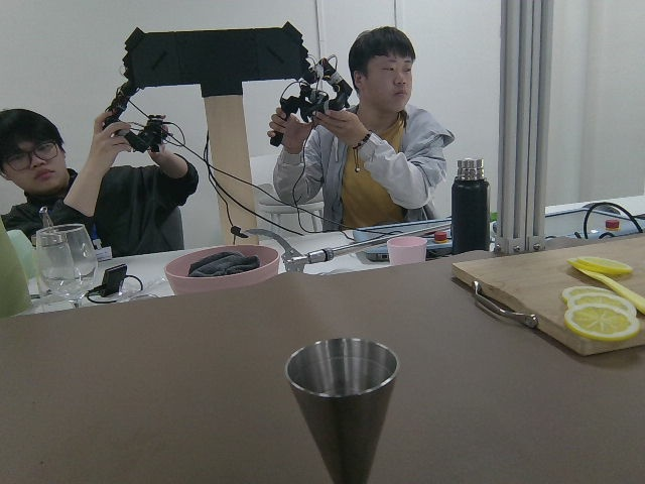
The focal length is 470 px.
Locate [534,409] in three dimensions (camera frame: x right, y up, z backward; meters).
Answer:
(0.153, -0.120, -0.338)

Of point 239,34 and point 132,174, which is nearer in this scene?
point 239,34

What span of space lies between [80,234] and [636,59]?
8.218 ft

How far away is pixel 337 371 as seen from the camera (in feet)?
0.71

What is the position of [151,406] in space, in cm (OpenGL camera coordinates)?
(-13.9, -13.1, -37.9)

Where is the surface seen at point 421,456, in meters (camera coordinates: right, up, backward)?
(0.063, -0.136, -0.301)

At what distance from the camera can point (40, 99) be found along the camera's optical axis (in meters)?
2.22

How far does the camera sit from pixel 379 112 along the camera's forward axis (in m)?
1.41

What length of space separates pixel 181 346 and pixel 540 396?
0.34 meters

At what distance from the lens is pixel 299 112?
1.24 m

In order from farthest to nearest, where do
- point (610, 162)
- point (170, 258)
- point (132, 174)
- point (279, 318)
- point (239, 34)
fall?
point (610, 162), point (132, 174), point (170, 258), point (239, 34), point (279, 318)

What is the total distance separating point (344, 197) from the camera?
1511 mm

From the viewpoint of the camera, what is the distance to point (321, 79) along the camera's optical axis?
4.111 feet

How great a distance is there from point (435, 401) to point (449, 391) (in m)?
0.02

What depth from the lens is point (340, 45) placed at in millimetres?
2467

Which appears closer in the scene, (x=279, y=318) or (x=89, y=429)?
(x=89, y=429)

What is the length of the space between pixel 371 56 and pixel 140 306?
100.3cm

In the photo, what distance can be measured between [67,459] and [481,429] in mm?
287

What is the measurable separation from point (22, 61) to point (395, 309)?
2.40 metres

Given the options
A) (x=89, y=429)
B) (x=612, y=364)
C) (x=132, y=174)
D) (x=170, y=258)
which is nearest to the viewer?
(x=89, y=429)

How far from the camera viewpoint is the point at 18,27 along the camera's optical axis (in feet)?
7.01

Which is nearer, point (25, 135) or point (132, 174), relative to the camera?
point (25, 135)

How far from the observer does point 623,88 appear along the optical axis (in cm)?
225.2
